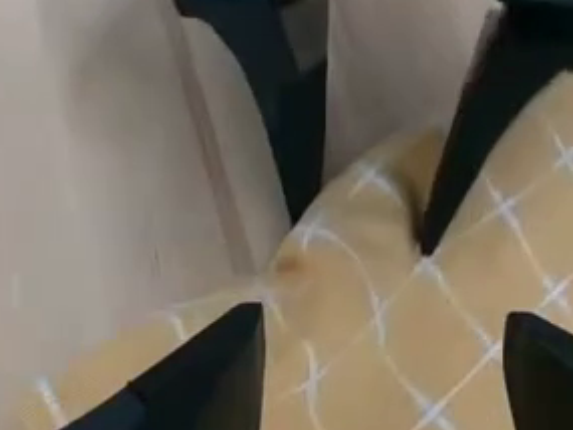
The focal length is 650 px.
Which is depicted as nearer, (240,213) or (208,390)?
(208,390)

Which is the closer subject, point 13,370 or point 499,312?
point 13,370

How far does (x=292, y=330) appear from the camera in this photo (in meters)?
0.195

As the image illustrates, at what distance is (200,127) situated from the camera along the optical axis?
0.693ft

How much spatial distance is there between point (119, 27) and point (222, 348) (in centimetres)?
15.9

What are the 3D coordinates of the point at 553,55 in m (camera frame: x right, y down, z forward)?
(0.069, -0.041, 0.164)

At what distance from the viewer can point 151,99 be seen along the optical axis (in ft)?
0.690

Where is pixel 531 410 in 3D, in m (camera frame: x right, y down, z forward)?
(0.036, 0.028, 0.091)

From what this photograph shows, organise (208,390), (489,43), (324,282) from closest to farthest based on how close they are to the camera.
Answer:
(208,390) < (489,43) < (324,282)

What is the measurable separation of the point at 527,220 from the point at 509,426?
72 millimetres

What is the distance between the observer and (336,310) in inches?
7.90

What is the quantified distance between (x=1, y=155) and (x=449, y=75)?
0.155 metres

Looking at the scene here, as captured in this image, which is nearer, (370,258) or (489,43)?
(489,43)

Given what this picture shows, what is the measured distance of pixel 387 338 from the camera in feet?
0.666

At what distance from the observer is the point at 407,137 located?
22.6 cm

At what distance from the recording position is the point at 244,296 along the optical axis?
7.74 inches

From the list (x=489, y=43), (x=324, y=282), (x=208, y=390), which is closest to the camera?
(x=208, y=390)

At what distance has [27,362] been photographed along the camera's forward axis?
0.585 feet

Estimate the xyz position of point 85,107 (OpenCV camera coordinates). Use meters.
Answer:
(-0.061, -0.033, 0.205)

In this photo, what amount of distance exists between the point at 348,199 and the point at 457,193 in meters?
0.035

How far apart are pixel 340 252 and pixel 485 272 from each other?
0.053 meters

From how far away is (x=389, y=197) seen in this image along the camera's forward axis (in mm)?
216

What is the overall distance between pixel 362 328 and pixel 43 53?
5.17 inches
